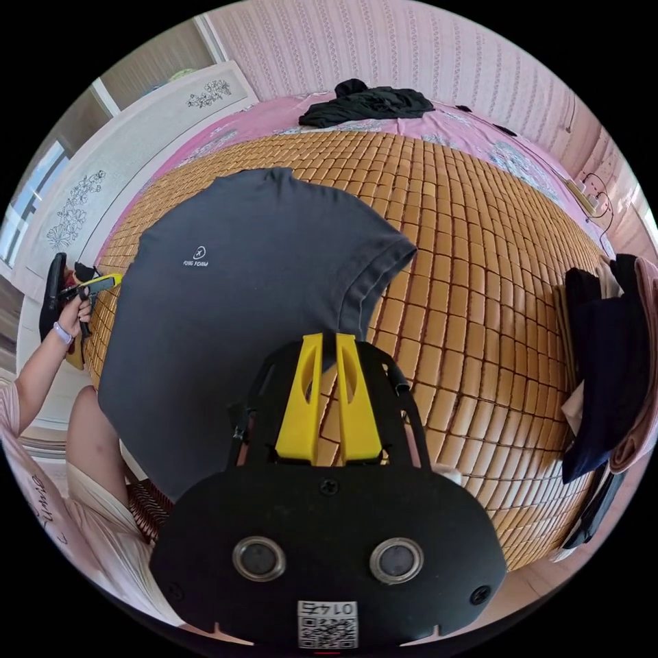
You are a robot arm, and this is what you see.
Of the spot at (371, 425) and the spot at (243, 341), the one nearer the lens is the spot at (371, 425).
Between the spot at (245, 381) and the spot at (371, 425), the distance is 16.5 cm.
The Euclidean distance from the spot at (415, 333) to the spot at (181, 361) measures 28.3 cm.
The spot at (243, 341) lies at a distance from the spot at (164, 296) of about 19.1 cm.
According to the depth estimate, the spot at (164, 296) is 24.2 cm from the camera.
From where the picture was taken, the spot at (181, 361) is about 20.6 cm away.
